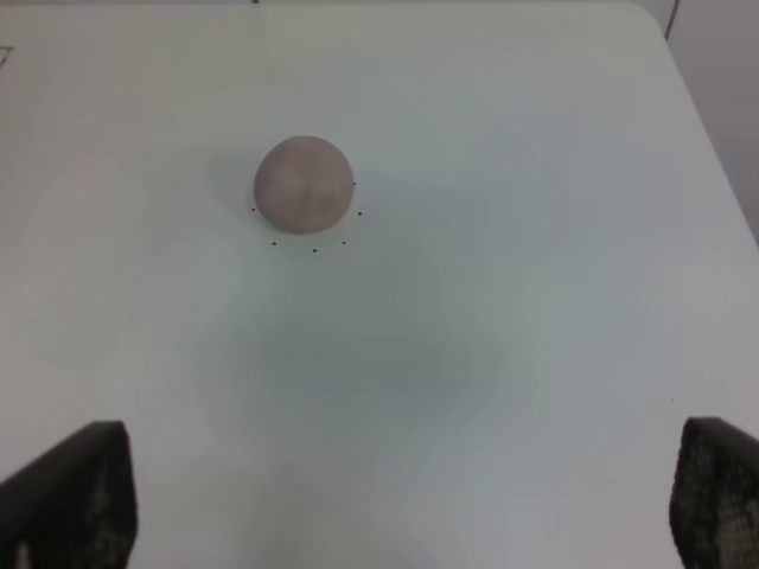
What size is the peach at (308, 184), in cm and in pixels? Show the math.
True size ≈ 7.0 cm
Endpoints: (254, 184), (354, 184)
Apparent size = 354 - 254 = 100 px
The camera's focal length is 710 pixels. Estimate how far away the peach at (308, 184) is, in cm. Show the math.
Distance from the camera = focal length * true size / apparent size = 710 * 7.0 / 100 = 49.7 cm
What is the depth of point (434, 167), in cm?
54.6
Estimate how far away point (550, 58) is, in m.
0.635
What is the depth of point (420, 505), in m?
0.377
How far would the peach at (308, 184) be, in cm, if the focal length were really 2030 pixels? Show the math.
Distance from the camera = focal length * true size / apparent size = 2030 * 7.0 / 100 = 142.1 cm
